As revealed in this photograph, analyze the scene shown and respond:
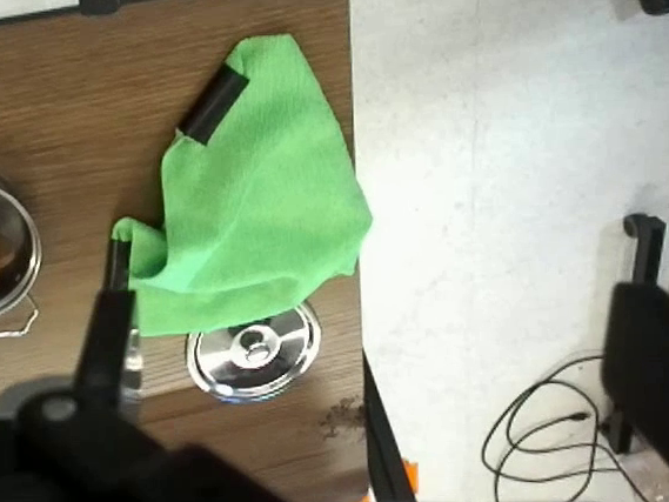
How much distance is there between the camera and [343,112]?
542mm

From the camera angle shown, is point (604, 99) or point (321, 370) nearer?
point (321, 370)

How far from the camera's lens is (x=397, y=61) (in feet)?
4.462

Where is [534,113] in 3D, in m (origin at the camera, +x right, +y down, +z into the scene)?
(0.330, -0.232, 1.490)

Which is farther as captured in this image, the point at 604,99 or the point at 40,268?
the point at 604,99

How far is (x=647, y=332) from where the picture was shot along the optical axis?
14.6cm

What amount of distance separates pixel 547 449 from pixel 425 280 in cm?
59.0

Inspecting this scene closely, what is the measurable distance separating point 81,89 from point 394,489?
1.355ft

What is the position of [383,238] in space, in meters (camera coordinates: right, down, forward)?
(0.082, -0.023, 1.521)

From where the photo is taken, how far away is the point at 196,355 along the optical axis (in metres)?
0.590

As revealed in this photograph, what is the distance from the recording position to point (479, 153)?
1.495m

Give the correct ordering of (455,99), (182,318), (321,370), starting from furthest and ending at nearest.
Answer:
(455,99) > (321,370) > (182,318)

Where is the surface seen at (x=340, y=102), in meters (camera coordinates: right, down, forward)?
(0.003, -0.092, 0.537)

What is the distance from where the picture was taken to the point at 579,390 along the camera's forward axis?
1876 millimetres

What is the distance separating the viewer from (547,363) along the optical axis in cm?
180.7

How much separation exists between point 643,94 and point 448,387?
2.140 ft

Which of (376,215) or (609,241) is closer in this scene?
(376,215)

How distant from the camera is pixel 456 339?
1.695 metres

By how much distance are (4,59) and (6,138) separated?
4.8 cm

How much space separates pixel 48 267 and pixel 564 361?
57.35 inches

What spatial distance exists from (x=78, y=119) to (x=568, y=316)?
4.659 ft

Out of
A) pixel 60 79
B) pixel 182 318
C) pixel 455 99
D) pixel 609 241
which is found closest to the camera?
pixel 60 79

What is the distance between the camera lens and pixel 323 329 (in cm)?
62.6
